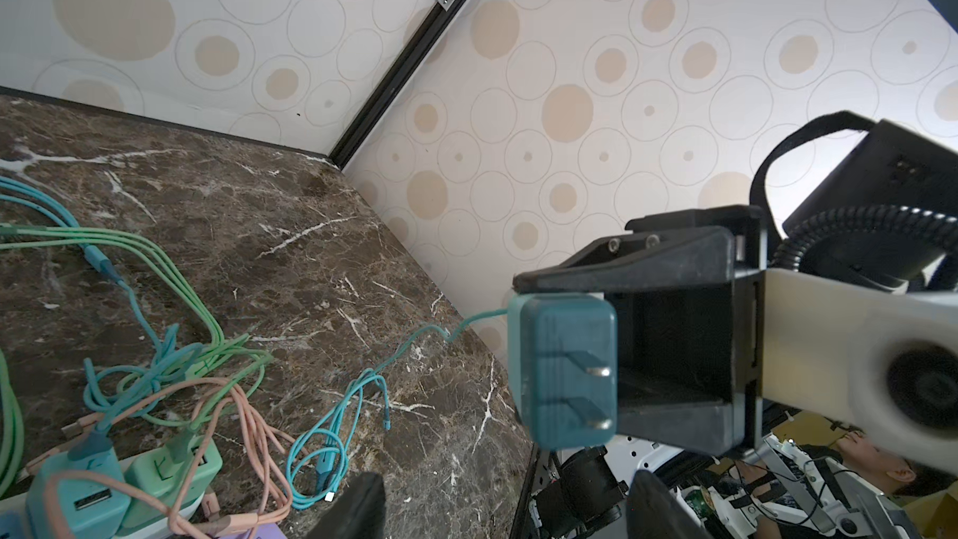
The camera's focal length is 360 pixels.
[request] For a person standing where the camera is and facing the same way, which hand, right or left, is farther from the plug at (93, 507)? Return JSON.
[reply] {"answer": "right"}
[request] After spinning the image a half circle, would the white power strip at (153, 533) lie right or left of centre? Return JSON.
[reply] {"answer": "right"}
